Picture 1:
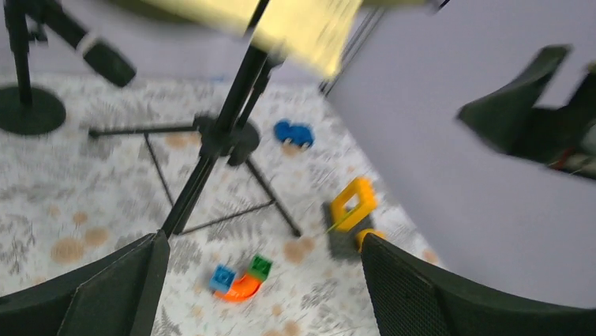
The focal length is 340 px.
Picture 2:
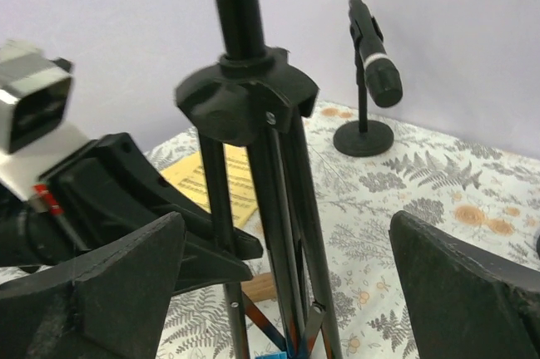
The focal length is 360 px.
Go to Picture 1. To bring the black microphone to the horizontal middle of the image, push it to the right.
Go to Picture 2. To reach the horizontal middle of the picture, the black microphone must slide left.
